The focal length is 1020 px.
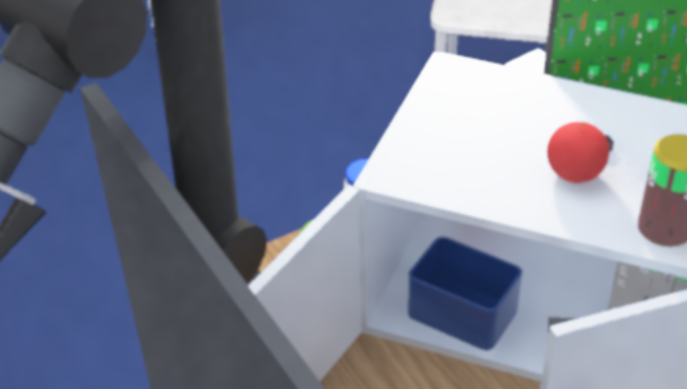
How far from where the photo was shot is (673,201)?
3.618 ft

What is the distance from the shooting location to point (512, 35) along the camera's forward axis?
97.56 inches

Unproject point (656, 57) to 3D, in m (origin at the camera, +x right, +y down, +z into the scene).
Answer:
(0.449, -0.197, 1.427)

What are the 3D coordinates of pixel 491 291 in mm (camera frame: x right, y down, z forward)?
(211, 138, 1430)

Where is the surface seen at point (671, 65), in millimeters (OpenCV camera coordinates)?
(476, -187, 1438)

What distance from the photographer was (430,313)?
1383 mm

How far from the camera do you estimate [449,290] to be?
144.9 centimetres

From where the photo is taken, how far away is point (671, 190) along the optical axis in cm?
109.4

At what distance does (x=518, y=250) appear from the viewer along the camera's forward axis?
1.509m

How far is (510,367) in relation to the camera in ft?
4.420

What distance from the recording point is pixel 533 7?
2551 mm

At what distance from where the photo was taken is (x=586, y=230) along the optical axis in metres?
1.178
